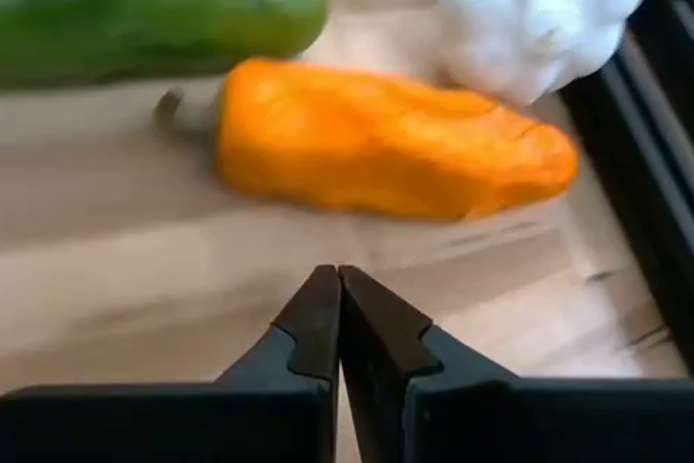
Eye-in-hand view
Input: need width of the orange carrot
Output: Around 4.0 cm.
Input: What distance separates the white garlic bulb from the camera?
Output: Around 14.3 cm.
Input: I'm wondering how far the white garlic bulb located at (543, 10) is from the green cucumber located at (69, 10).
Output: Around 13.7 cm.
